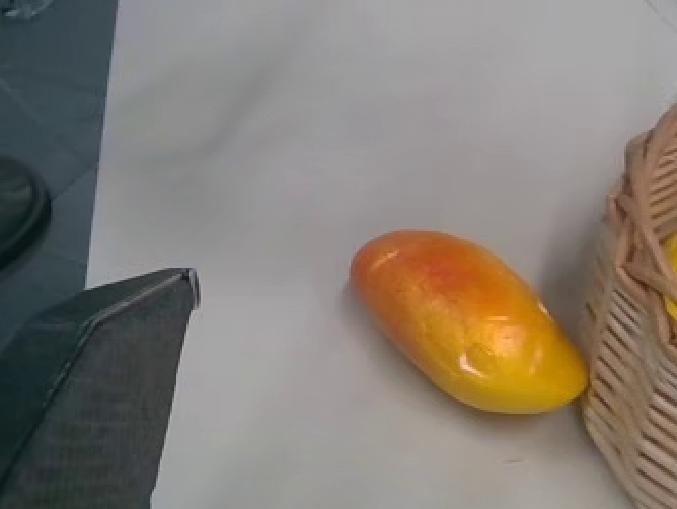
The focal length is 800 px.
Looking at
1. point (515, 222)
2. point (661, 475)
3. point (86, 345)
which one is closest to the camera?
point (86, 345)

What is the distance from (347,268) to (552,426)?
12.2 cm

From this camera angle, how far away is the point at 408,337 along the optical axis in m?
0.31

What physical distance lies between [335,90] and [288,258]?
151 millimetres

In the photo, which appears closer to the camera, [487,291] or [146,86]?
[487,291]

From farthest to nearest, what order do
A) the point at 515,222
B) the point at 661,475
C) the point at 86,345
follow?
1. the point at 515,222
2. the point at 661,475
3. the point at 86,345

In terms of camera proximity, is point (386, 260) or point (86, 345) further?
point (386, 260)

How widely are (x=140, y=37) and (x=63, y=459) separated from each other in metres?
0.53

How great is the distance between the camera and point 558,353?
0.29 meters

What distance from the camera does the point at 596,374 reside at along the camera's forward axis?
0.933 ft

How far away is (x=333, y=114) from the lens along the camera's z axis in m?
0.48

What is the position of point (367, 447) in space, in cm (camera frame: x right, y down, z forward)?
(1.1, 7.3, 30.8)

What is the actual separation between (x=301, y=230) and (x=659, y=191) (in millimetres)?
176

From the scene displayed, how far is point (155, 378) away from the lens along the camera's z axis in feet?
0.30

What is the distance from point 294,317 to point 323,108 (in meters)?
0.17

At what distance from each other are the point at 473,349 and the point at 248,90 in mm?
269

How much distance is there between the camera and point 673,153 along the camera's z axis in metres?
0.29

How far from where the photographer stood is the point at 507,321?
29.6 centimetres

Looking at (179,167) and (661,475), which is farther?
(179,167)

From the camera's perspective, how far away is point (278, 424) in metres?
0.32

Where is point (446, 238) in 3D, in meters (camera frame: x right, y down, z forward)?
(0.045, -0.007, 0.331)

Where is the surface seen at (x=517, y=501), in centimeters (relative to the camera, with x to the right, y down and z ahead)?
(6.4, 8.9, 28.6)

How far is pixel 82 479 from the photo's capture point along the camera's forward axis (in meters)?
0.07
